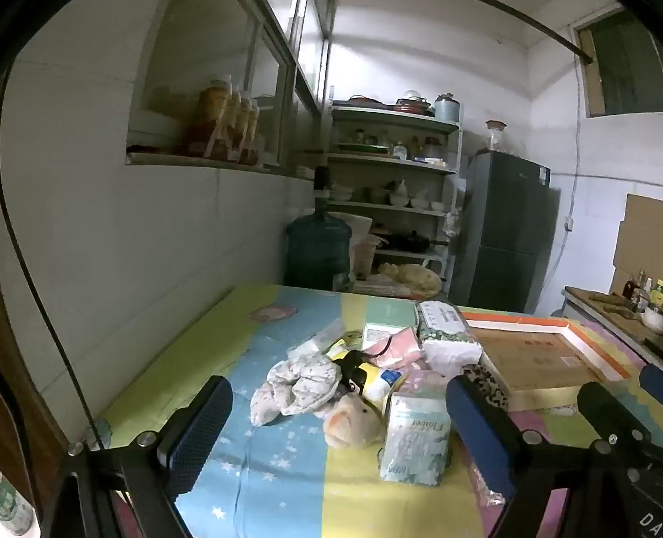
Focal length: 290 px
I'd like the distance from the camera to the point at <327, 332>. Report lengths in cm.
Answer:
roughly 35 cm
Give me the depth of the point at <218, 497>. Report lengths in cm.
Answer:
roughly 16 cm
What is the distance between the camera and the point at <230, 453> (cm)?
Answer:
roughly 20 cm
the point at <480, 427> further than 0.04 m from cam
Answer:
yes
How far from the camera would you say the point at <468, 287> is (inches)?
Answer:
roughly 79 in
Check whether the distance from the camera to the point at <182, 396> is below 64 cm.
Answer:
yes
